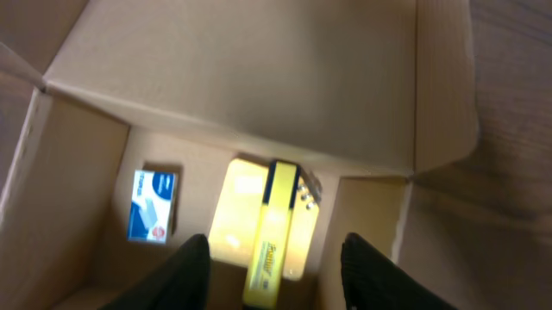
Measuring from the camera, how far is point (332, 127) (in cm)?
14.8

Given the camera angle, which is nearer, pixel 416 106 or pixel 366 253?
pixel 366 253

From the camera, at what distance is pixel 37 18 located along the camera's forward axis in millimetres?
125

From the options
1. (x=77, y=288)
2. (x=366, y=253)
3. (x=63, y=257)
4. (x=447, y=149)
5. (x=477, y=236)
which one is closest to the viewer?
(x=366, y=253)

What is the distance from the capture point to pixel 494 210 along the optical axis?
0.26 meters

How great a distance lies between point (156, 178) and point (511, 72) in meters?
0.34

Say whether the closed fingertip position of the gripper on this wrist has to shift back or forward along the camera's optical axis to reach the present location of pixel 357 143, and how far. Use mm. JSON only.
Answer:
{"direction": "forward", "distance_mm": 55}

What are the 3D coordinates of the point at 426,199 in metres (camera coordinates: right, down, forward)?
(0.140, 0.042, 0.254)

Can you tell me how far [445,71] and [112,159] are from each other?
22.8 cm

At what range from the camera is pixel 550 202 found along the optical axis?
26.7cm

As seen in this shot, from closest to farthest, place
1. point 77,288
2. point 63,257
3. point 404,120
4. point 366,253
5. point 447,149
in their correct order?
1. point 366,253
2. point 447,149
3. point 404,120
4. point 63,257
5. point 77,288

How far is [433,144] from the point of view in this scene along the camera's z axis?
0.14m

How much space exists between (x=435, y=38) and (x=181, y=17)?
14.4 cm

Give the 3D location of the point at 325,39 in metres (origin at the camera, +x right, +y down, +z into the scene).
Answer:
(0.031, -0.068, 0.164)

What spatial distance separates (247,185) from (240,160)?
0.83 inches

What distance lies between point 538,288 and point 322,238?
21.3 centimetres

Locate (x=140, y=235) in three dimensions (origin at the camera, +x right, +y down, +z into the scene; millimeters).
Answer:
(-101, 62, 212)

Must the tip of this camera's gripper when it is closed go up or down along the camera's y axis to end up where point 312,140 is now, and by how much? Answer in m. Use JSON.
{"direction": "up", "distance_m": 0.042}

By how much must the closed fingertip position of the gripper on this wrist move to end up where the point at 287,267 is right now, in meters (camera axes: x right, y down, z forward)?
(0.011, 0.055, 0.125)

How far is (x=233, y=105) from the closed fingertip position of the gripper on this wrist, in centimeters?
7.9

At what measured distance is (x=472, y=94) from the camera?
12.6 cm

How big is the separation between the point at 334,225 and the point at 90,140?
0.615ft

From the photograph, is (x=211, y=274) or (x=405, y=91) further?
(x=211, y=274)

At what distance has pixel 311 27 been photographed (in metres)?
0.17

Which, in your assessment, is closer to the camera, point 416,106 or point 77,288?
point 416,106

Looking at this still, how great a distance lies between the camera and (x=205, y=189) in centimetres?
23.3

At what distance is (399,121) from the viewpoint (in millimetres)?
153
